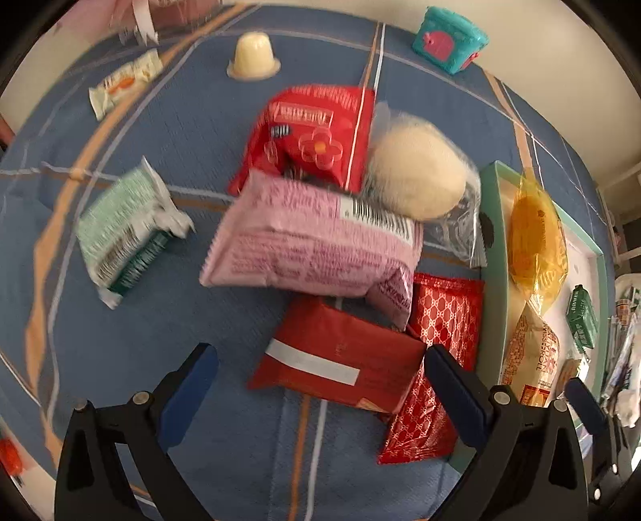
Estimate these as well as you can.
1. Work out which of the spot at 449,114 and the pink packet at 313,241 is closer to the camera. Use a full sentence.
The spot at 449,114 and the pink packet at 313,241 differ in depth, and the closer of them is the pink packet at 313,241.
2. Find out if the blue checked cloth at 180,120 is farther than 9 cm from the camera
Yes
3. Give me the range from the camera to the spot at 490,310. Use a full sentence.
From where the picture was taken, the spot at 490,310 is about 12.9 cm away.
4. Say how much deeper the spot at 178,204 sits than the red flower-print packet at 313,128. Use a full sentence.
The range offset of the spot at 178,204 beyond the red flower-print packet at 313,128 is 2.7 cm.
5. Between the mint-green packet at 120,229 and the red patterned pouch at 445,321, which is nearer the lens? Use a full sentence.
Weighing the red patterned pouch at 445,321 against the mint-green packet at 120,229 for camera distance, the nearer is the mint-green packet.
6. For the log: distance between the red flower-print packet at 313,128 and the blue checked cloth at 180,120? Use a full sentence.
The estimated distance from the blue checked cloth at 180,120 to the red flower-print packet at 313,128 is 12.0 cm.
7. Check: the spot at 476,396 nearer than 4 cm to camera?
No
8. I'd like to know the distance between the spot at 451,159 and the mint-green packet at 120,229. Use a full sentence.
In the real scene, the spot at 451,159 and the mint-green packet at 120,229 are separated by 17.9 cm, point to point.
